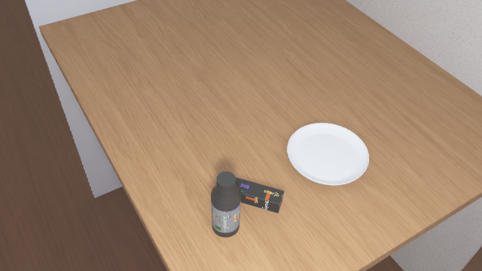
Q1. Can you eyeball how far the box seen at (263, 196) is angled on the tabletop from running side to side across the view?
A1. 18°

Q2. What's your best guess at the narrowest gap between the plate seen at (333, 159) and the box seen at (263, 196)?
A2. 6 centimetres

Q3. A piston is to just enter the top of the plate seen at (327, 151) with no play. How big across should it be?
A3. 16 centimetres

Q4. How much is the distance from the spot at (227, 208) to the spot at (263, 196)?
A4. 11 centimetres

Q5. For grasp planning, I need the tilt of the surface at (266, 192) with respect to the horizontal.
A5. 0°

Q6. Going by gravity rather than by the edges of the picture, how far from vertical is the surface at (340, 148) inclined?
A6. 90°

